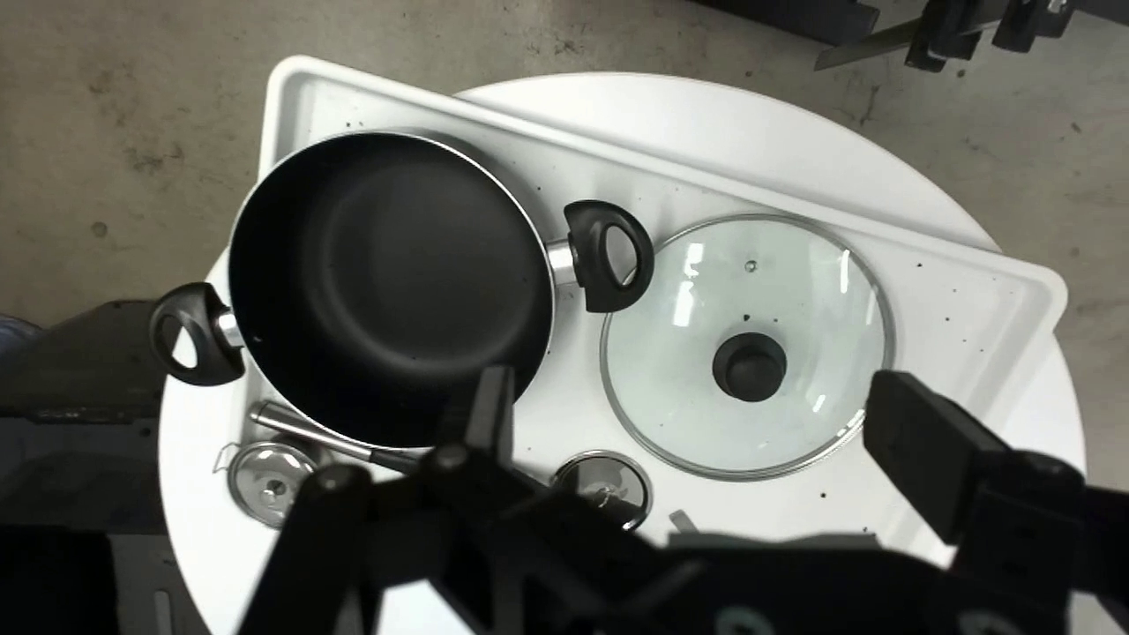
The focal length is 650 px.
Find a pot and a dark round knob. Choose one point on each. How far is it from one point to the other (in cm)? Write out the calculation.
Pot: pixel (398, 272), depth ≈ 60.2 cm
Dark round knob: pixel (751, 362), depth ≈ 55.1 cm
Offset in the image plane ≈ 32.4 cm
Depth offset = 60.2 - 55.1 = 5.1 cm
Distance = sqrt(offset in the image plane^2 + depth offset^2) = sqrt(32.4^2 + 5.1^2) = 32.8 cm
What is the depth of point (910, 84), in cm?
120.2
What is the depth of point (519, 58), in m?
1.28
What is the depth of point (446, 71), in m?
1.31
